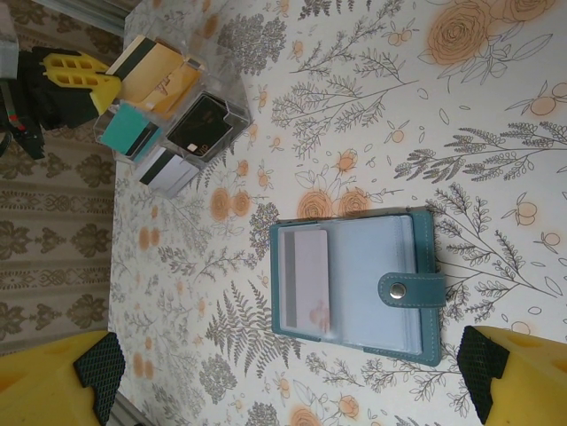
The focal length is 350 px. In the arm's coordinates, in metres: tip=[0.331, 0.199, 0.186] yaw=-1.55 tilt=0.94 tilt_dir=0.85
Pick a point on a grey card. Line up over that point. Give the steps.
Grey card: at (306, 278)
Where the gripper would land: (485, 294)
Offset right in the picture ≈ -0.138 m
Offset up in the picture ≈ 0.008 m
Picture right, in the arm's axes = (cos(yaw), sin(yaw)) = (cos(-1.55), sin(-1.55)) = (0.021, -1.000)
Picture up, in the arm's axes = (-sin(yaw), cos(yaw)) = (1.000, 0.021)
Move = offset right × picture right + offset up × picture up = -0.138 × (0.021, -1.000) + 0.008 × (1.000, 0.021) = (0.005, 0.138) m
Goal = tip + move = (0.331, 0.199) + (0.005, 0.138) = (0.336, 0.337) m
Length of the move = √(0.005² + 0.138²) = 0.138 m
Lined up already (within 0.02 m)? 0.138 ≥ 0.02, so no
